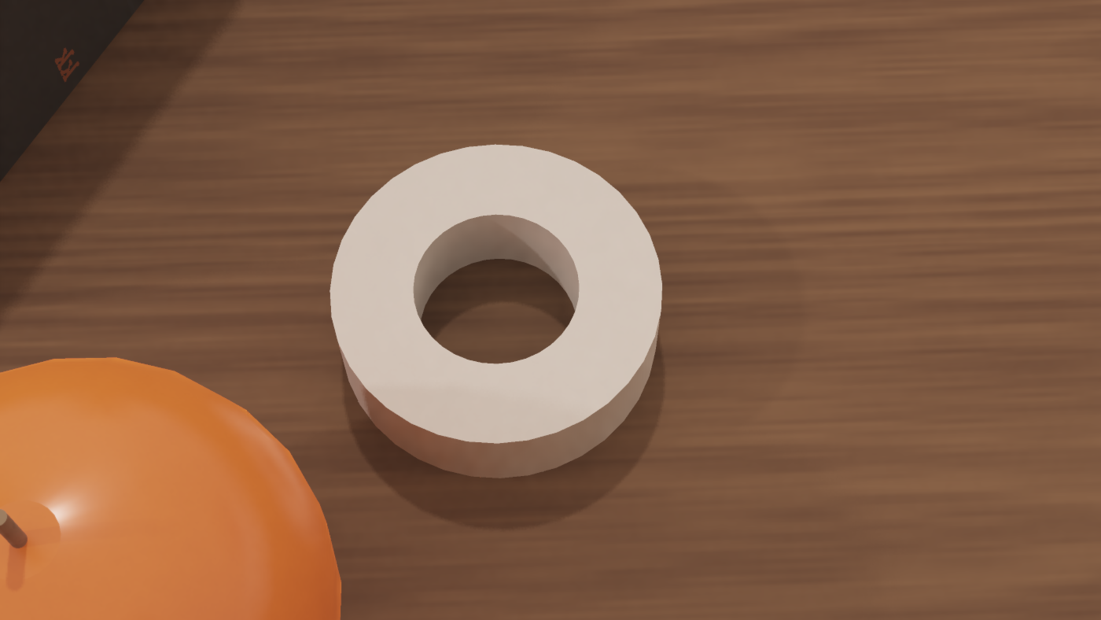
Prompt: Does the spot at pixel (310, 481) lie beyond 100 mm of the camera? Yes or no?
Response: Yes

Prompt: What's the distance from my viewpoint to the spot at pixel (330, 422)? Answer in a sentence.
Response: The spot at pixel (330, 422) sits about 333 mm away.

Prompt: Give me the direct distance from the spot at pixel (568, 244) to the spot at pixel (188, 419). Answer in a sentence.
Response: They're about 94 mm apart.

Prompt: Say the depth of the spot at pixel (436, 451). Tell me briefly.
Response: Close to 320 mm.

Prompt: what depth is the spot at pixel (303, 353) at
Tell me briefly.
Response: 339 mm.

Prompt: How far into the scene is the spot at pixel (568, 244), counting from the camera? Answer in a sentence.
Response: I'd estimate 328 mm.

